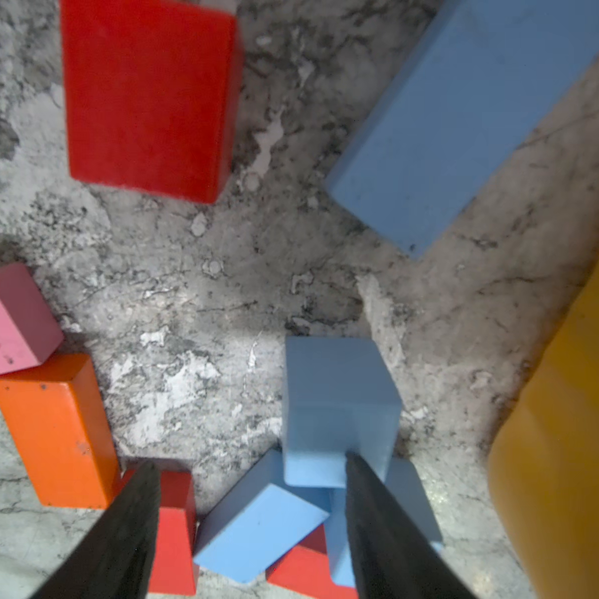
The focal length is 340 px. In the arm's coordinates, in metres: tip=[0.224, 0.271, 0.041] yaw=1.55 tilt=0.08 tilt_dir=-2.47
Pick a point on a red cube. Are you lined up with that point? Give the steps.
Red cube: at (153, 57)
Going straight down, the gripper lands at: (260, 400)
Error right in the picture ≈ -0.019 m
Error up in the picture ≈ 0.096 m
Picture right, in the arm's axes = (cos(yaw), sin(yaw)) = (cos(1.55), sin(1.55)) = (0.021, 1.000)
Picture up, in the arm's axes = (-sin(yaw), cos(yaw)) = (-1.000, 0.021)
Move = error right × picture right + error up × picture up = -0.019 × (0.021, 1.000) + 0.096 × (-1.000, 0.021) = (-0.096, -0.017) m
Goal = tip + move = (0.224, 0.271) + (-0.096, -0.017) = (0.128, 0.254) m
Distance to move = √((-0.096)² + (-0.017)²) = 0.097 m
Lined up (within 0.02 m)? 0.097 ≥ 0.02, so no
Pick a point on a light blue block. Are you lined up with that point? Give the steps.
Light blue block: at (343, 400)
Going straight down, the gripper lands at: (260, 400)
Error right in the picture ≈ 0.022 m
Error up in the picture ≈ 0.025 m
Picture right, in the arm's axes = (cos(yaw), sin(yaw)) = (cos(1.55), sin(1.55)) = (0.021, 1.000)
Picture up, in the arm's axes = (-sin(yaw), cos(yaw)) = (-1.000, 0.021)
Move = error right × picture right + error up × picture up = 0.022 × (0.021, 1.000) + 0.025 × (-1.000, 0.021) = (-0.025, 0.023) m
Goal = tip + move = (0.224, 0.271) + (-0.025, 0.023) = (0.199, 0.294) m
Distance to move = √((-0.025)² + 0.023²) = 0.034 m
Lined up (within 0.02 m)? 0.034 ≥ 0.02, so no
